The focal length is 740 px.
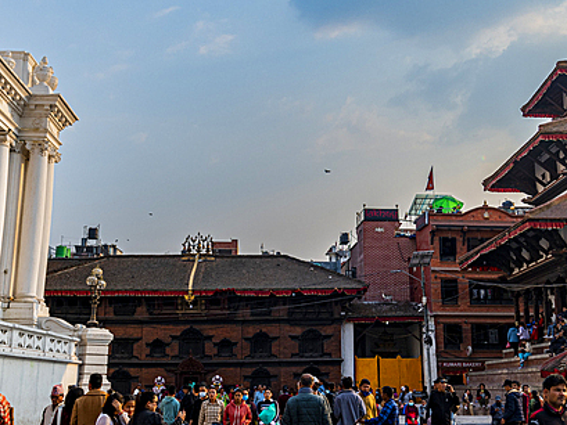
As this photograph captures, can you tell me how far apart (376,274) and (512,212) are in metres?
11.3

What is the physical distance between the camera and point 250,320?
43406mm

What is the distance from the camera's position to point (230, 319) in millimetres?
43480

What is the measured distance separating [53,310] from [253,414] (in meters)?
30.1

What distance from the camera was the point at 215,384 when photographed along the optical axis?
16.0 meters

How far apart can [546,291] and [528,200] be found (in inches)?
272

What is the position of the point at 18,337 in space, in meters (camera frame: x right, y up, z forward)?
(-6.94, -3.28, 19.75)

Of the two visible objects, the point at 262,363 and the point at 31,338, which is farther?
the point at 262,363

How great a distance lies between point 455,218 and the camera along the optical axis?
47.0 meters

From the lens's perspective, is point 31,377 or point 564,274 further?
point 564,274

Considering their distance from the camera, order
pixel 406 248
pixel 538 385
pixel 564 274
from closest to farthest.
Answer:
pixel 538 385
pixel 564 274
pixel 406 248

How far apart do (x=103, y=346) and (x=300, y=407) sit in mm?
19867

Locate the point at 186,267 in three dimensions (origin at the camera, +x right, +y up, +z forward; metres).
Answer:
(-5.93, -3.42, 45.92)

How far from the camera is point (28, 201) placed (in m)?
30.8

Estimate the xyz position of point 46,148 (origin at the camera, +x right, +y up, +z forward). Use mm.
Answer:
(-9775, 2636, 31035)

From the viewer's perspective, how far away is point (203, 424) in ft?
49.0

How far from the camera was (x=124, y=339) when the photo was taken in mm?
43497

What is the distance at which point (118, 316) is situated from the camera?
43883 mm

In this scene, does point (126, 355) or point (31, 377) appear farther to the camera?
point (126, 355)

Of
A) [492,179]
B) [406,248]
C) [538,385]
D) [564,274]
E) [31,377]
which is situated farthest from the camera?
[406,248]

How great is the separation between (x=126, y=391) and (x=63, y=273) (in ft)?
27.0

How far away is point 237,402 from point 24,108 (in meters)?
20.7

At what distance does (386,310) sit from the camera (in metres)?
43.2
